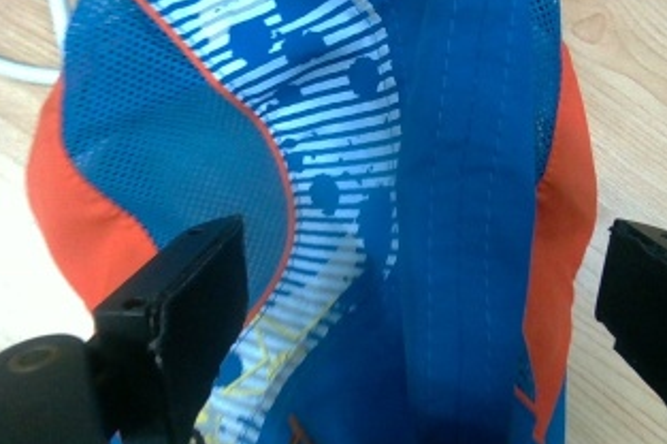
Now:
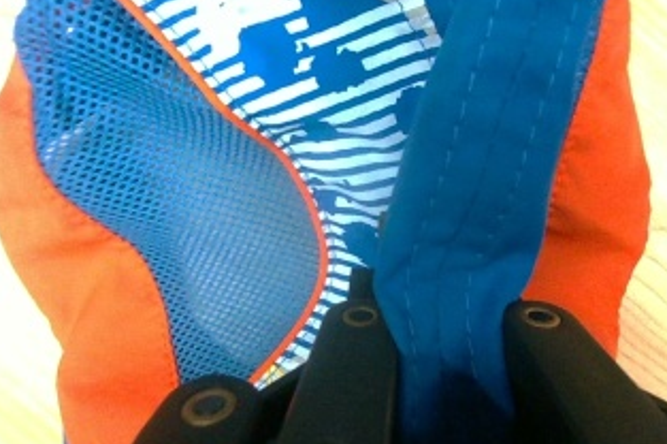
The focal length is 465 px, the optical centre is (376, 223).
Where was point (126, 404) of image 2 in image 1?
hidden
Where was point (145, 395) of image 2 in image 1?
hidden
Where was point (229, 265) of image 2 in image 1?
hidden
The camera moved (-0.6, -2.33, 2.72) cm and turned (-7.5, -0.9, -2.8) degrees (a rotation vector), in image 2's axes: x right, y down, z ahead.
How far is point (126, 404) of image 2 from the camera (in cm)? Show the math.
Match in image 1: hidden, so can't triangulate
Depth ≈ 10.9 cm
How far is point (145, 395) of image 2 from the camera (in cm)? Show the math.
Match in image 1: hidden, so can't triangulate
Depth ≈ 11.1 cm
